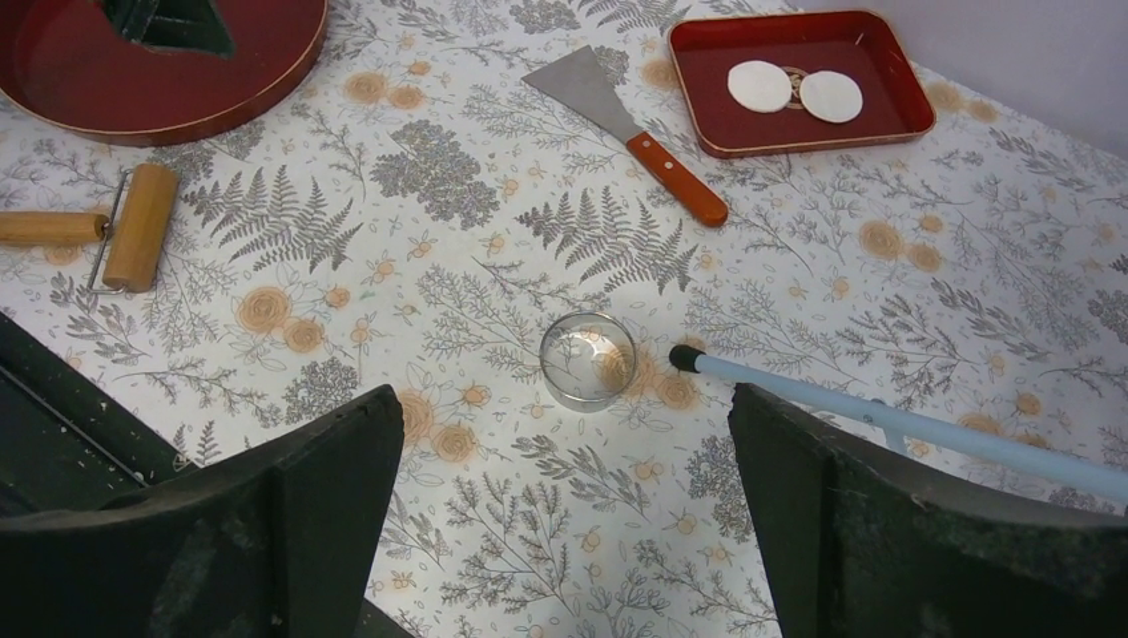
the depth at the orange handle at (683, 185), in cm?

50.0

What's the minimum gripper opening that fits around the dough at (757, 79), in cm?

6.3

What depth does the camera see the roller at (131, 233) at, in cm?

44.0

Estimate the distance between the camera and the wooden-handled knife. [cm]

56.2

Depth estimate for the dough at (757, 79), please. [cm]

57.0

